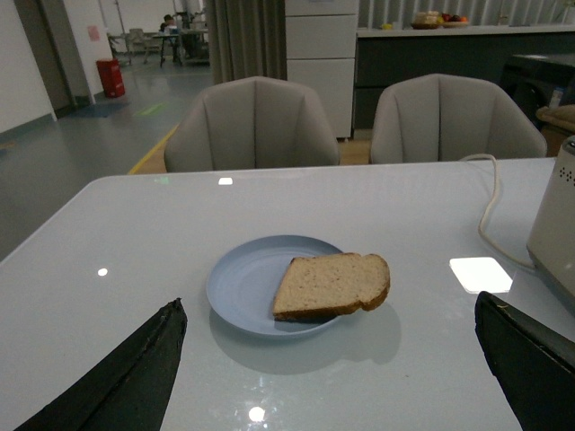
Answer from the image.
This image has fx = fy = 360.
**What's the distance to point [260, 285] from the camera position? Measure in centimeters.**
49.0 centimeters or so.

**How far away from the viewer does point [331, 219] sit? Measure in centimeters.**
Maybe 65.3 centimeters.

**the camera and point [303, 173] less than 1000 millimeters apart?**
Yes

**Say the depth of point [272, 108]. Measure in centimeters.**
About 100.7 centimeters from the camera.

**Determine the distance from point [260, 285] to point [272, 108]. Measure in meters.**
approx 0.656 meters

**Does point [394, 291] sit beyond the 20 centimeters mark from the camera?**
Yes

